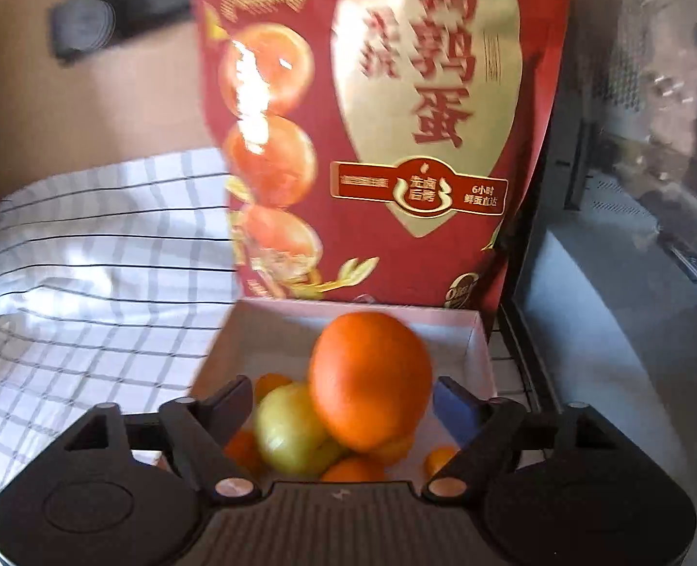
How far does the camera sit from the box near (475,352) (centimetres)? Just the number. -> 25.8
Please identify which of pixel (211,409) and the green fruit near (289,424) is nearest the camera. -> pixel (211,409)
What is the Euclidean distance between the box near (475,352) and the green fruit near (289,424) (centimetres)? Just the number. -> 14.7
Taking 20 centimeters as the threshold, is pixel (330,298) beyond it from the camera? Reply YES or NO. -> YES.
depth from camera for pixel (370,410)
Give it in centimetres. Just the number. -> 17.5
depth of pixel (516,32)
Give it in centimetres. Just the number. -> 16.8
